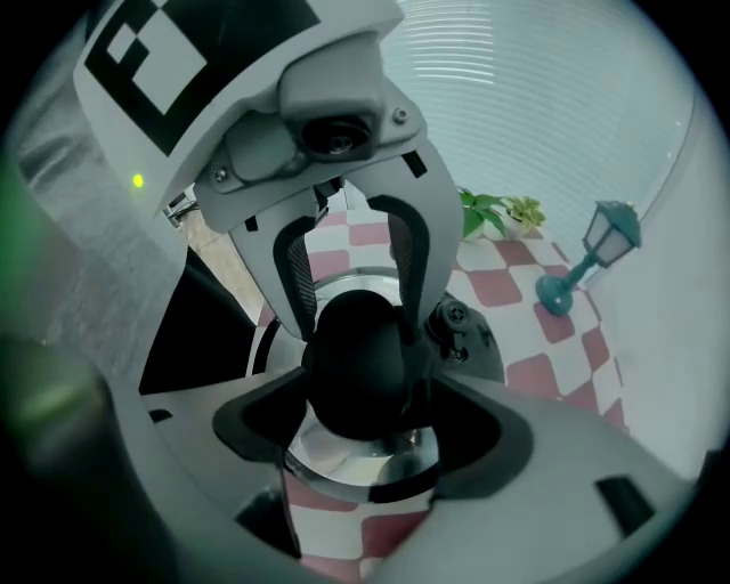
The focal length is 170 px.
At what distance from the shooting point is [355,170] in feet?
0.249

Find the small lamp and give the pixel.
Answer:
(592, 257)

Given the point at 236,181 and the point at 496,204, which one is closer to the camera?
the point at 236,181

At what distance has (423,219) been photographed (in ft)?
0.297

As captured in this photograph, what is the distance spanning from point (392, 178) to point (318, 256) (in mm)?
221

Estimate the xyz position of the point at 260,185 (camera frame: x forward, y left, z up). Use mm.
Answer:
(72, 54, 53)

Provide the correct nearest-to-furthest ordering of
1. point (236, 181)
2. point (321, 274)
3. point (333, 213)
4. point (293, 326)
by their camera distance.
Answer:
point (236, 181) → point (293, 326) → point (321, 274) → point (333, 213)

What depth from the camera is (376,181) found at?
7.9 centimetres

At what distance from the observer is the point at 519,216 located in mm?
233

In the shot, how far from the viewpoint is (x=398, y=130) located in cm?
6.0

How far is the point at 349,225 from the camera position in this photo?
0.322 m

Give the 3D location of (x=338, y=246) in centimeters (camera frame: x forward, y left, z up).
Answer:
(28.8, 4.9, 7.2)

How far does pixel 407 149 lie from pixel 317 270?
0.717ft

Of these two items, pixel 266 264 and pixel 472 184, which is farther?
pixel 472 184

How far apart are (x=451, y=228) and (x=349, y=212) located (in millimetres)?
297

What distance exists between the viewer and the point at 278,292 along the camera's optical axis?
108mm

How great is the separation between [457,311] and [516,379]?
138mm

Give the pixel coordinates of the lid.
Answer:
[334,451]

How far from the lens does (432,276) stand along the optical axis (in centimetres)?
10.6
